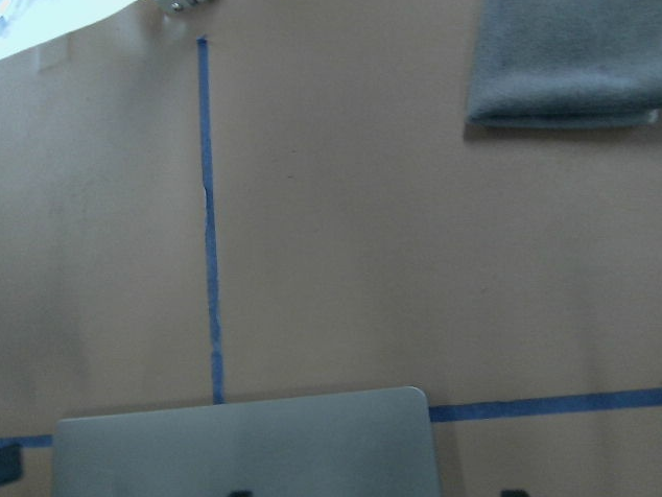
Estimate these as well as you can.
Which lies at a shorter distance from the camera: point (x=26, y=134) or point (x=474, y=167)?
point (x=474, y=167)
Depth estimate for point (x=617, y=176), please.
~0.309 m
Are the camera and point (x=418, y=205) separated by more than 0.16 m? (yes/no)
yes
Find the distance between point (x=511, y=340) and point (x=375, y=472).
~0.122 m
